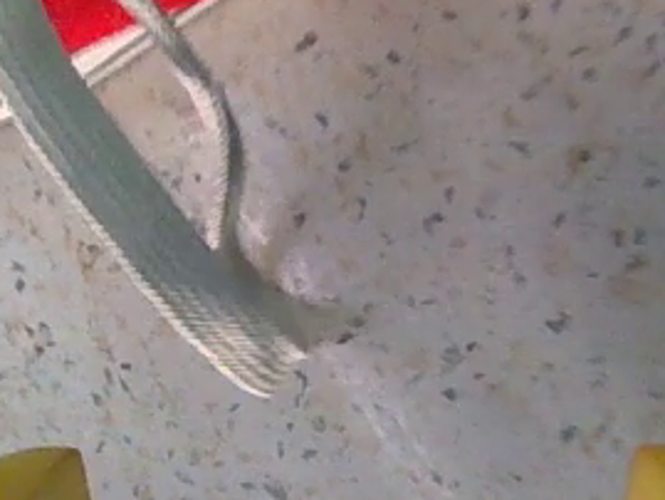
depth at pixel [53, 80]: 11 centimetres
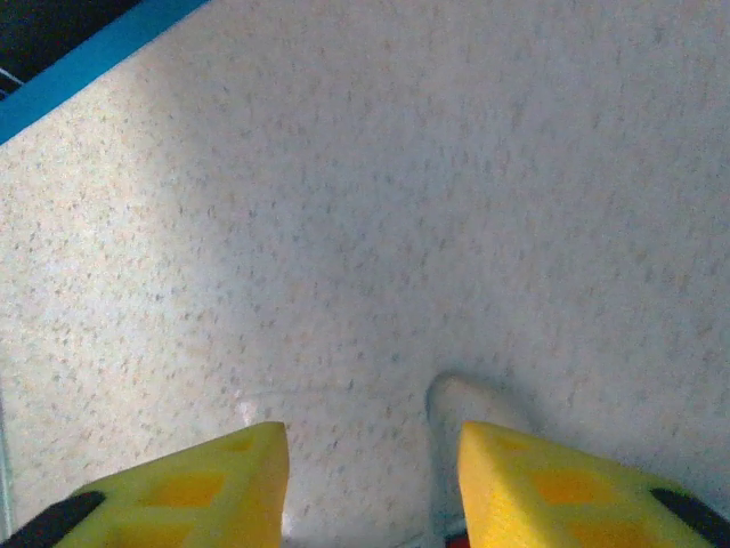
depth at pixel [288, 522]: 22 centimetres
